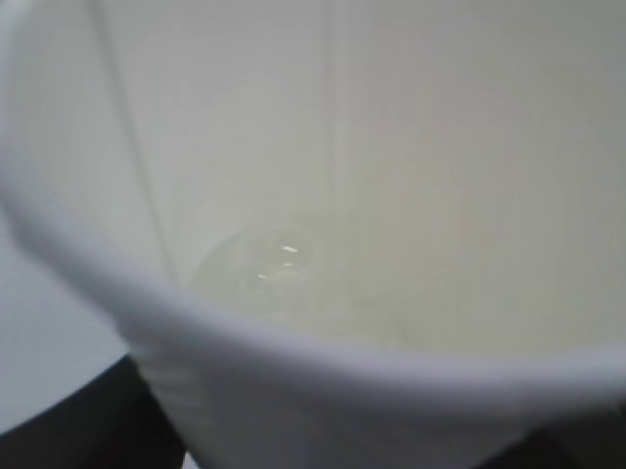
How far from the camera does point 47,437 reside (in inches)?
2.69

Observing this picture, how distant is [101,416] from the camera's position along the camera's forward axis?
0.244ft

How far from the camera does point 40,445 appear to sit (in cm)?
6.6

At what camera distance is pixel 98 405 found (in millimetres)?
77

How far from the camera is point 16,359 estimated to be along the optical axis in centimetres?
25.4
